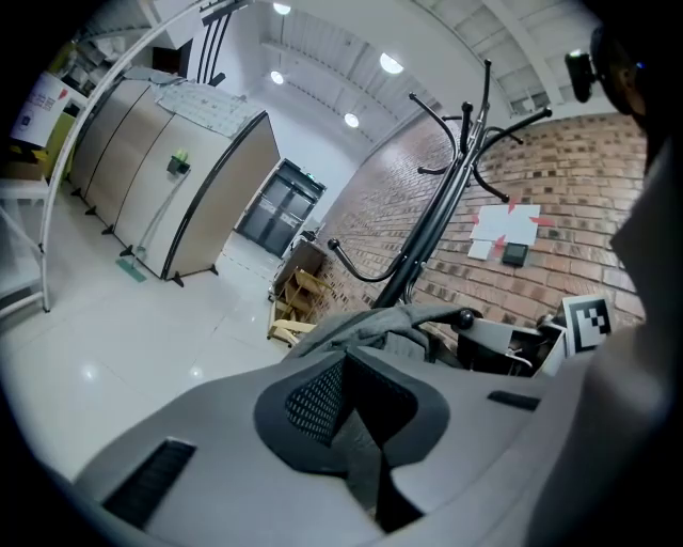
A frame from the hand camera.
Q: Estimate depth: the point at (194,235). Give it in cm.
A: 110.4 cm
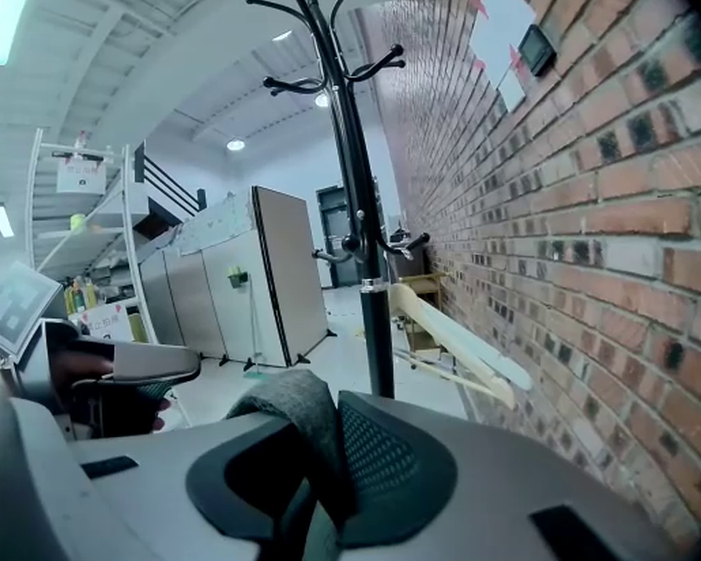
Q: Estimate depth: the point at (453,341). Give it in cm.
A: 29.4 cm
